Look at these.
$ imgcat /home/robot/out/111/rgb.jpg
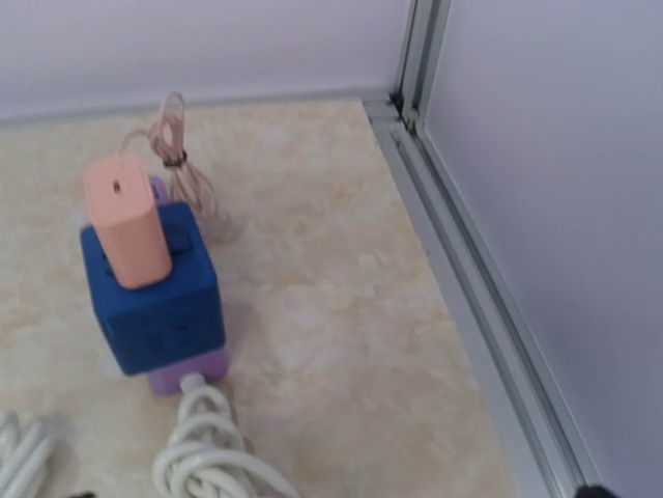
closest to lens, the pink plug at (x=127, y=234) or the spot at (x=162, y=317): the pink plug at (x=127, y=234)
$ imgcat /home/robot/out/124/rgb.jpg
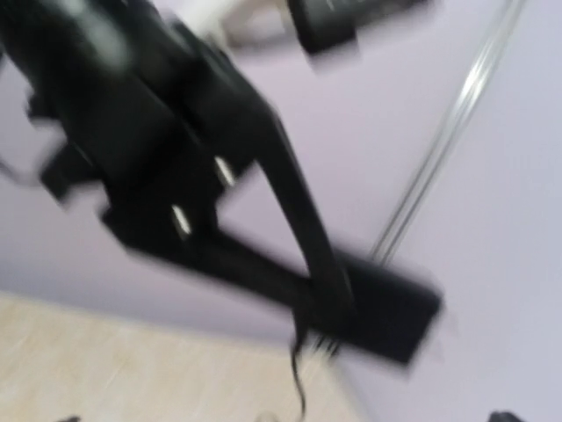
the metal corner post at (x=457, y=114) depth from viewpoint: 76.9 cm
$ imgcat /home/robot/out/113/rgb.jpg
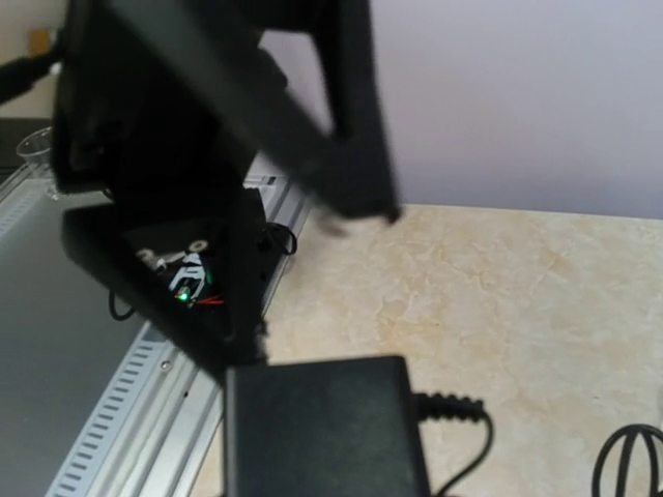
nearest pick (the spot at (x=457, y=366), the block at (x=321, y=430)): the block at (x=321, y=430)
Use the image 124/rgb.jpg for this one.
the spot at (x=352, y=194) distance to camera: 78.3 cm
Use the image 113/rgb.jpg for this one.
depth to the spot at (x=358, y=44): 11.4 cm
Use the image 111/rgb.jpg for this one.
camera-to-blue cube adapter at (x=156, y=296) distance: 23.3 cm
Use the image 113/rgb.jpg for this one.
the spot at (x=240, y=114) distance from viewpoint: 9.3 cm
